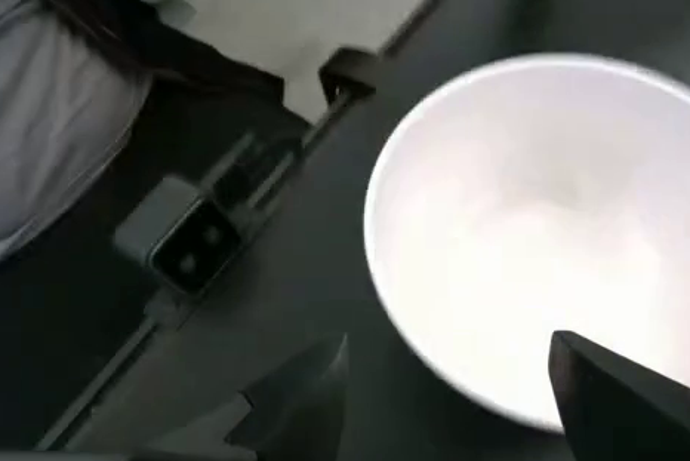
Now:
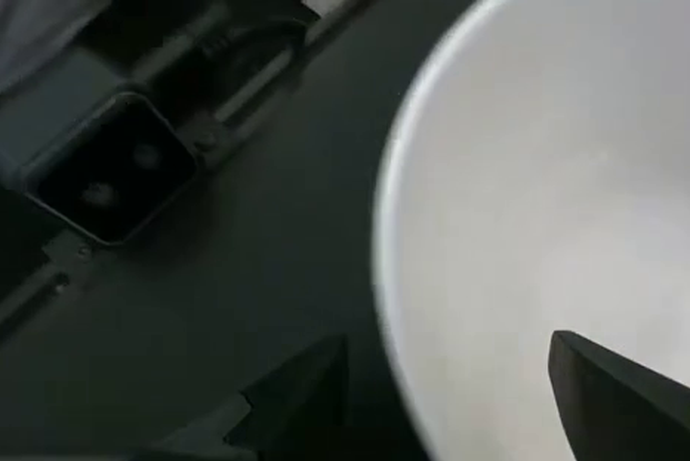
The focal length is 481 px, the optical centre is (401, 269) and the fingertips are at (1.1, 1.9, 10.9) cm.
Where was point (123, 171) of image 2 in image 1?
[199, 246]
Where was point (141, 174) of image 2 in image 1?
[209, 247]
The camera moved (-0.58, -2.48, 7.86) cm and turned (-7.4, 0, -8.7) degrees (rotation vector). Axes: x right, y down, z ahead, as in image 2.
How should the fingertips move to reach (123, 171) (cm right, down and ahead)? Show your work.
In image 1: (199, 246)
Lens distortion: small
Corrected for the turn = (199, 246) rotated by (7.4, 0, 8.7) degrees = (206, 152)
Shift in x = 206 − 123 = 83 px
Pixels from centre = 206 − 401 = -195 px
Depth = (focal length × move right − pixels from centre × move ahead) ÷ shift = (481 × (-0.58) − (-195) × 7.86) ÷ 83 = (-278.98 − (-1532.7)) ÷ 83 = 1253.72 ÷ 83 = 15.1 cm
Right of the camera = (x − centre x) × depth ÷ focal length = (123 − 401) × 15.1 ÷ 481 = -8.7 cm
Down from the camera = (y − centre y) × depth ÷ focal length = (171 − 269) × 15.1 ÷ 481 = -3.1 cm
From the fingertips = (right, down, depth) − fingertips = (-8.7, -3.1, 15.1) − (1.1, 1.9, 10.9) = (-9.8, -5.0, 4.2) cm
Between the fingers? no
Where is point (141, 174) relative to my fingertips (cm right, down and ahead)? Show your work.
In image 1: (209, 247)
Lens distortion: small
Corrected for the turn = (209, 247) rotated by (7.4, 0, 8.7) degrees = (216, 155)
Shift in x = 216 − 141 = 75 px
Pixels from centre = 216 − 401 = -185 px
Depth = (focal length × move right − pixels from centre × move ahead) ÷ shift = (481 × (-0.58) − (-185) × 7.86) ÷ 75 = (-278.98 − (-1454.1)) ÷ 75 = 1175.12 ÷ 75 = 15.7 cm
Right of the camera = (x − centre x) × depth ÷ focal length = (141 − 401) × 15.7 ÷ 481 = -8.5 cm
Down from the camera = (y − centre y) × depth ÷ focal length = (174 − 269) × 15.7 ÷ 481 = -3.1 cm
From the fingertips = (right, down, depth) − fingertips = (-8.5, -3.1, 15.7) − (1.1, 1.9, 10.9) = (-9.6, -5.0, 4.8) cm
Between the fingers? no
